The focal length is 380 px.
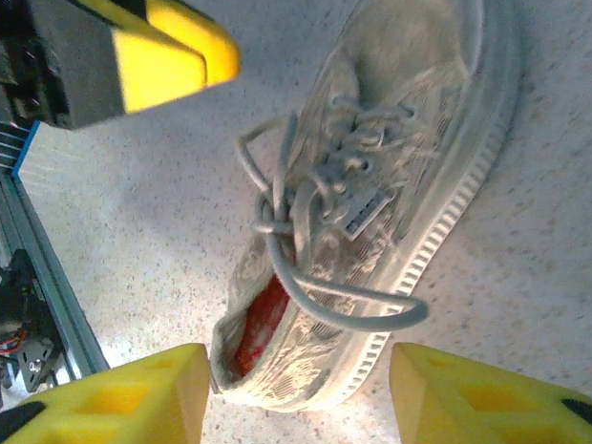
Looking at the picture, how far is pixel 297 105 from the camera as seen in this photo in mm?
271

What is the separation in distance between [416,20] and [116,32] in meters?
0.137

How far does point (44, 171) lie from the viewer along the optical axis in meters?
0.533

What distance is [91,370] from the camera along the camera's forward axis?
36.0 centimetres

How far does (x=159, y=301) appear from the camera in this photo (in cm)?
31.9

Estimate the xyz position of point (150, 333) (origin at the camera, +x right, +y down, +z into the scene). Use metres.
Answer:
(-0.124, 0.096, 0.317)

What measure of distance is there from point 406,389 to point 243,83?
0.283 meters

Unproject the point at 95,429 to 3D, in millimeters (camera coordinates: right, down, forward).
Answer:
(-32, 33, 58)

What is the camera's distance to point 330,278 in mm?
163

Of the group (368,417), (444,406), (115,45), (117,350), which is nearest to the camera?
(444,406)

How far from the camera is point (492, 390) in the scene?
0.233ft

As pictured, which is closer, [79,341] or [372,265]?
[372,265]

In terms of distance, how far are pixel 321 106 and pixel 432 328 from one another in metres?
0.128

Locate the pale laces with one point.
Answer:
(304, 231)

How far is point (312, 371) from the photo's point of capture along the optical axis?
16.7 cm

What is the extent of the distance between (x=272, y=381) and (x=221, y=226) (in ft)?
0.509

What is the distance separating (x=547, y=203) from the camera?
0.557 feet
